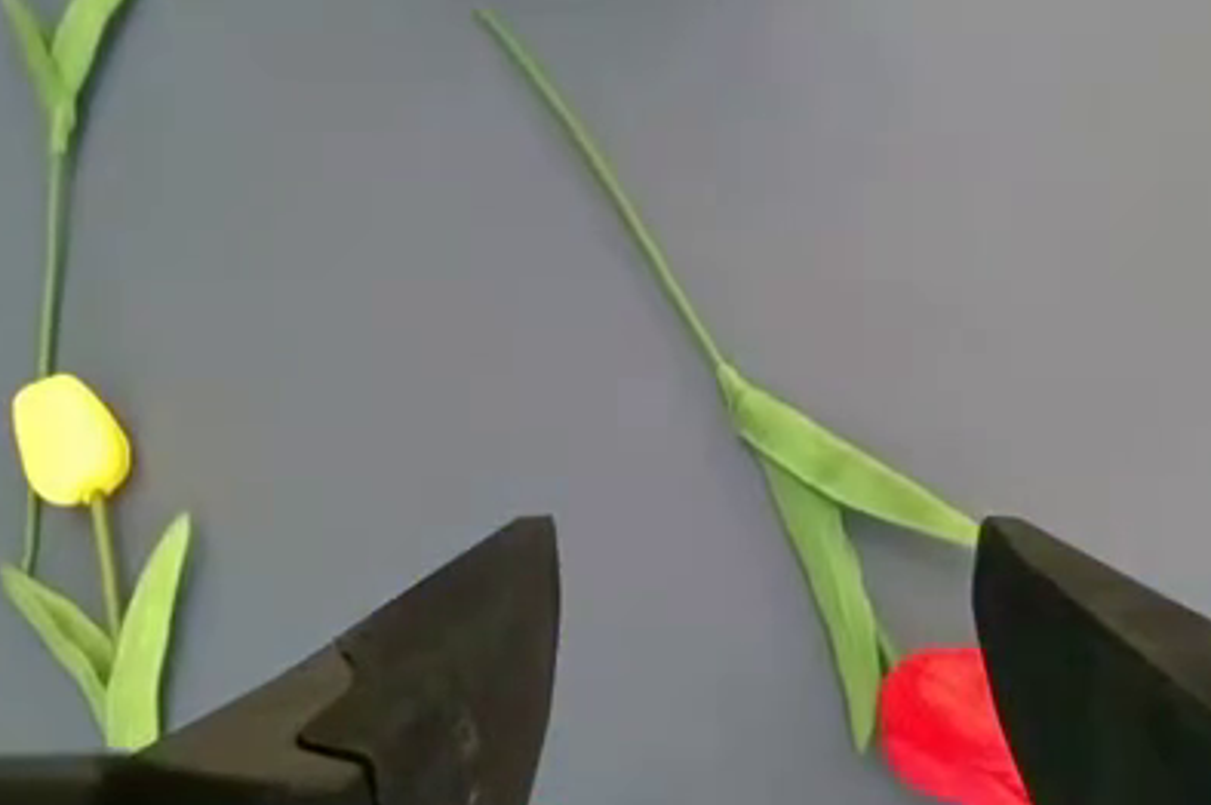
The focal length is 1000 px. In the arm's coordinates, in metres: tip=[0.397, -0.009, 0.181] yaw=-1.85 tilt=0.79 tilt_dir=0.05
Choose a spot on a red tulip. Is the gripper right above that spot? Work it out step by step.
Red tulip: at (951, 738)
Where the gripper would land: (912, 689)
Offset right in the picture ≈ 0.009 m
Offset up in the picture ≈ -0.012 m
Picture right, in the arm's axes = (cos(yaw), sin(yaw)) = (cos(-1.85), sin(-1.85)) = (-0.276, -0.961)
Picture up, in the arm's axes = (-sin(yaw), cos(yaw)) = (0.961, -0.276)
Move = offset right · picture right + offset up · picture up = 0.009 · (-0.276, -0.961) + (-0.012) · (0.961, -0.276) = (-0.014, -0.005) m
Target = tip + move = (0.397, -0.009) + (-0.014, -0.005) = (0.383, -0.014) m
Distance to move = √((-0.014)² + (-0.005)²) = 0.015 m
Lined up (within 0.02 m)? 0.015 < 0.02, so yes
